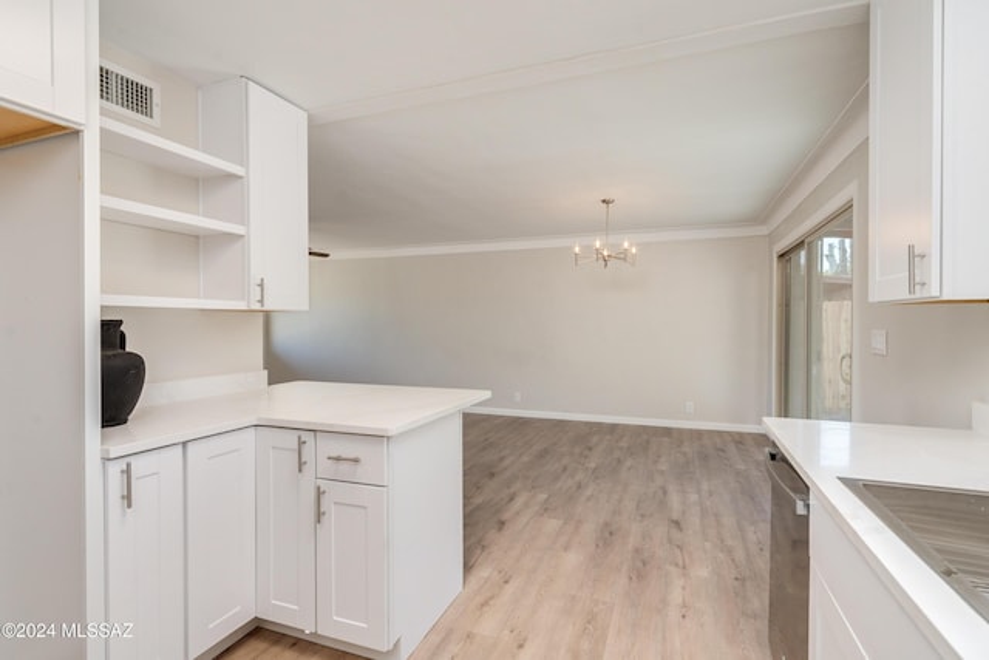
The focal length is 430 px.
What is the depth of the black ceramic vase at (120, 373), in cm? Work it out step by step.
Opposite edges: (121, 319), (121, 425)
True span ~ 35.3 cm
Span in the image = 425 - 319 = 106 px
Depth = focal length * true span / span in the image = 430 * 35.3 / 106 = 143.2 cm
